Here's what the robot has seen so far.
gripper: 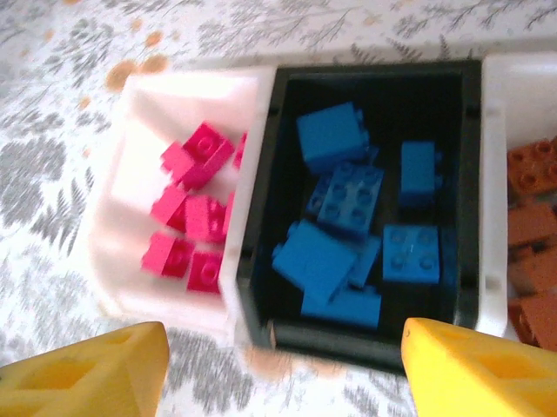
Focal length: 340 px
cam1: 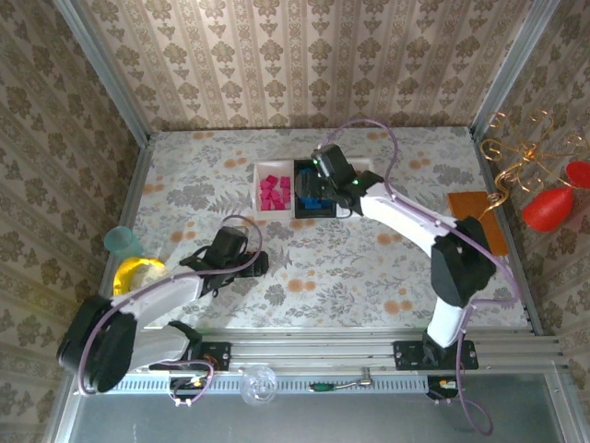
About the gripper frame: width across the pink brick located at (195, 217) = 1 inch
